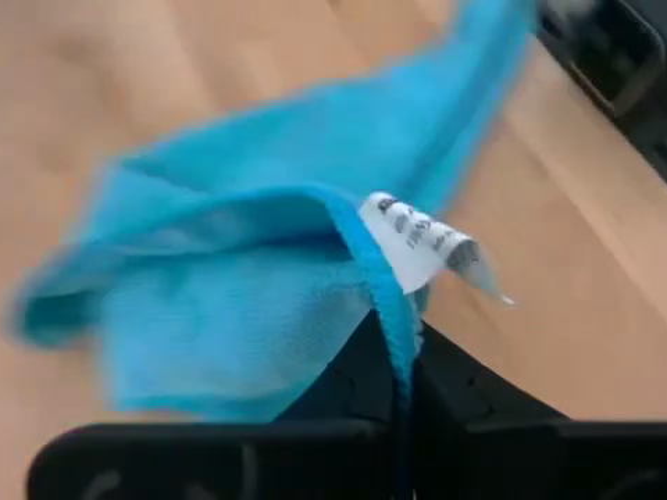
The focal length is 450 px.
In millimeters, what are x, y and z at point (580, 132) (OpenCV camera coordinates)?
(128, -61, 228)

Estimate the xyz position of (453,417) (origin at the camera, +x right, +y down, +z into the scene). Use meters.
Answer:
(0.016, 0.023, 0.060)

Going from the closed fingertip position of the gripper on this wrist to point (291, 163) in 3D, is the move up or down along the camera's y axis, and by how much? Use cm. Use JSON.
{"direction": "up", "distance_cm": 6.6}

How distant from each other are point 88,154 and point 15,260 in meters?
0.071

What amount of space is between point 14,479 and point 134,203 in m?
0.139

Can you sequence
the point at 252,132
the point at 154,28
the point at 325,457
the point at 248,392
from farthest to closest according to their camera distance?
the point at 154,28 > the point at 252,132 > the point at 248,392 > the point at 325,457

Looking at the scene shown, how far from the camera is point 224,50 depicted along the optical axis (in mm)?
284

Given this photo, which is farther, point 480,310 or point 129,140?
point 129,140

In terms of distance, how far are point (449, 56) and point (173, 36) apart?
0.177 metres

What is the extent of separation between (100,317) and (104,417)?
0.047 m

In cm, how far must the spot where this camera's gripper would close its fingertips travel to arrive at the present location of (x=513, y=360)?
11.2

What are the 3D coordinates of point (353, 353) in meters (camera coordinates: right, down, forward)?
(0.004, 0.018, 0.080)

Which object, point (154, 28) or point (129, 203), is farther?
point (154, 28)

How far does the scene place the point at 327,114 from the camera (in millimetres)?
247

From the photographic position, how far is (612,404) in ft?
0.598

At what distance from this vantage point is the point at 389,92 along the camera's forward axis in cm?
24.7

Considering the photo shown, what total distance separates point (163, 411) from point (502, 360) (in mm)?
148

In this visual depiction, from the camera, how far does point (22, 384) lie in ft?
0.743

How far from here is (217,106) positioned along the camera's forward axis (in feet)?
0.883

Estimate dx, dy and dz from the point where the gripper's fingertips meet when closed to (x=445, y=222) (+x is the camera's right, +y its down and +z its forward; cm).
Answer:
(4.1, -3.4, 11.3)

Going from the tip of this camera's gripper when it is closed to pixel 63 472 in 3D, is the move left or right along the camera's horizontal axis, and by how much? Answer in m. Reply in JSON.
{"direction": "left", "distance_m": 0.036}

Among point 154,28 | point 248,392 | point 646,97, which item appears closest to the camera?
point 248,392

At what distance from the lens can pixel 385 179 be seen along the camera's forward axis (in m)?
0.224

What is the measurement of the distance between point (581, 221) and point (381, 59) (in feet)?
0.473

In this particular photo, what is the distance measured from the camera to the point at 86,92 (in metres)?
0.289

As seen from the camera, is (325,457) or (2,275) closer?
(325,457)

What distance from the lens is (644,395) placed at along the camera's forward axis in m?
0.182
